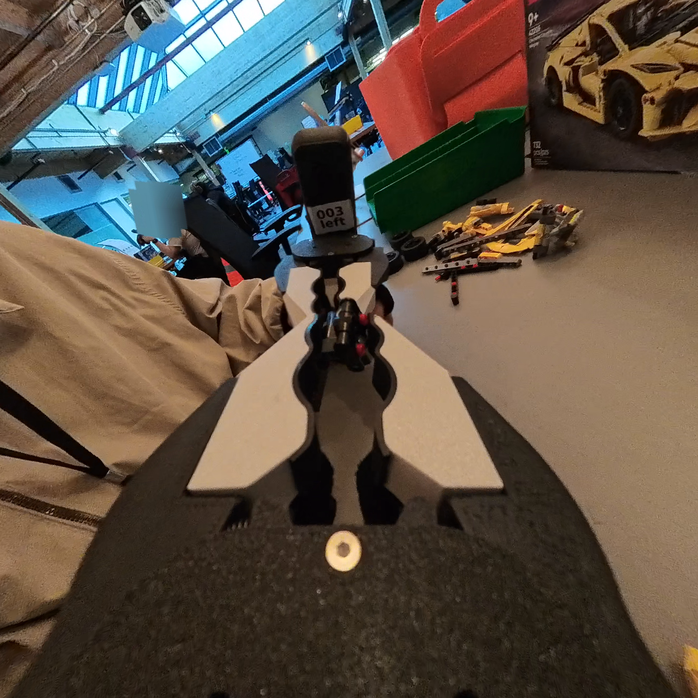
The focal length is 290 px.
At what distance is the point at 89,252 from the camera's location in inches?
14.27

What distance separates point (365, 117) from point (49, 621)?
173.23 inches

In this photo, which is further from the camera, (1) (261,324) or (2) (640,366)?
(1) (261,324)

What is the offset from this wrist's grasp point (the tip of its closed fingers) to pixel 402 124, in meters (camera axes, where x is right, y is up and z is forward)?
(0.141, 0.571, 0.614)

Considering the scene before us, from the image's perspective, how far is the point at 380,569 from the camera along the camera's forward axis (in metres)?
0.047

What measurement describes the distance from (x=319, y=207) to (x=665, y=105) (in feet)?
1.343

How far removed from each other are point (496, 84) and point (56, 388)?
3.059 ft

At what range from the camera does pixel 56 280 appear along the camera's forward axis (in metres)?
0.326

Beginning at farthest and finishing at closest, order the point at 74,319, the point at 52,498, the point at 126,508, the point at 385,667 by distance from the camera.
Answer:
the point at 74,319 > the point at 52,498 > the point at 126,508 > the point at 385,667

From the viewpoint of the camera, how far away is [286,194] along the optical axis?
3.084 meters

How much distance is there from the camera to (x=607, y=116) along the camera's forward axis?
1.254 ft

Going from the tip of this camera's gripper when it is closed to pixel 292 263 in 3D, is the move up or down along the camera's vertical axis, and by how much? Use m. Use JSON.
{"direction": "up", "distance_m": 0.057}

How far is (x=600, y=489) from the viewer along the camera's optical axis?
0.175 metres

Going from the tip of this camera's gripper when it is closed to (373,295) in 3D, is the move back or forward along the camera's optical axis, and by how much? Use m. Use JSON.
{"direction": "forward", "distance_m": 0.049}

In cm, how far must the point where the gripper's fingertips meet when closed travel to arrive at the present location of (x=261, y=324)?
28.9

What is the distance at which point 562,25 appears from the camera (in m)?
0.382

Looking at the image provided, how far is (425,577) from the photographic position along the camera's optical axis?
4.6 centimetres

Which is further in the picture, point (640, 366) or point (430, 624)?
point (640, 366)

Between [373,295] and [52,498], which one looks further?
[52,498]

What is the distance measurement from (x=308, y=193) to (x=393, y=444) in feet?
0.773

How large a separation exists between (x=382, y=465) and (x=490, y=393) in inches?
8.58

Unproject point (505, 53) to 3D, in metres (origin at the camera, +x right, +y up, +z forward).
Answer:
(0.328, 0.620, 0.614)

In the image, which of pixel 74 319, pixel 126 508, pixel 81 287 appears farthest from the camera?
pixel 81 287

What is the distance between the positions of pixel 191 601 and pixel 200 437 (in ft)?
0.120

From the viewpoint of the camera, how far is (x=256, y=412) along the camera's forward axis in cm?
8.2

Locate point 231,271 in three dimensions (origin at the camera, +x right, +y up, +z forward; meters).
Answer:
(-0.954, 0.628, 2.382)

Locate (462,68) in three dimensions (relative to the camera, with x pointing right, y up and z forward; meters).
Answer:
(0.237, 0.587, 0.612)
